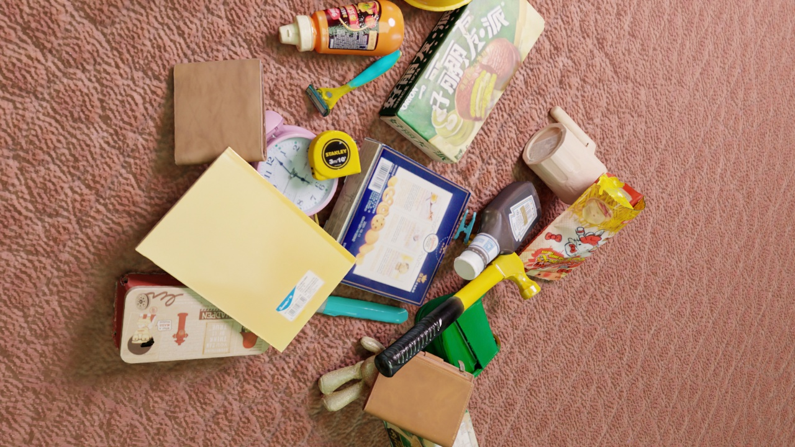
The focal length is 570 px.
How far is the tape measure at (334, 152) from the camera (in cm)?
66.5
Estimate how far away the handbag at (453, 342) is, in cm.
86.1
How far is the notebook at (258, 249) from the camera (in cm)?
64.2
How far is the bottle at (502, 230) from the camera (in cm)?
81.6
